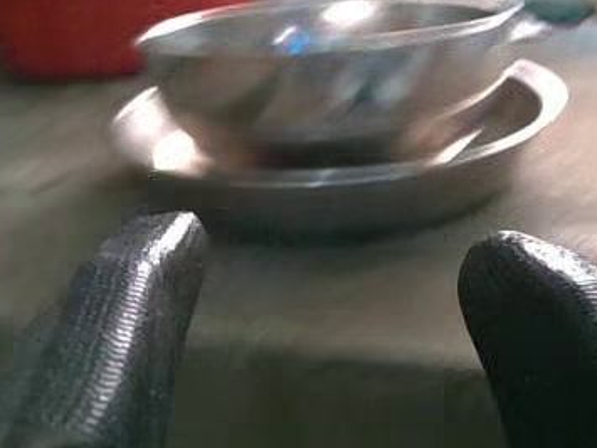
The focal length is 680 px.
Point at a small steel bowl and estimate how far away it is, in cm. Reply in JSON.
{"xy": [333, 80], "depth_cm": 21.5}
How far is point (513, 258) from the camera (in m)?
0.09
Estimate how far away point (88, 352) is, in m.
0.06
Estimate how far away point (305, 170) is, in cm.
23.4
